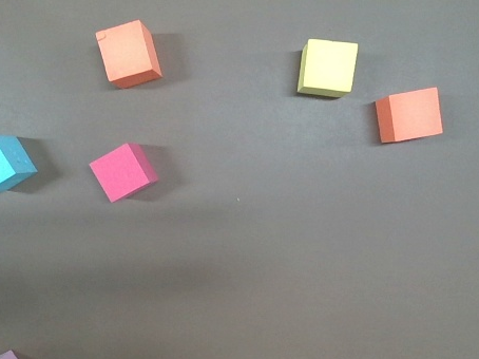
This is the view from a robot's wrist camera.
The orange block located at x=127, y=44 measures 6.7 cm across.
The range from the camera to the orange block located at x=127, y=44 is 51.3 cm.
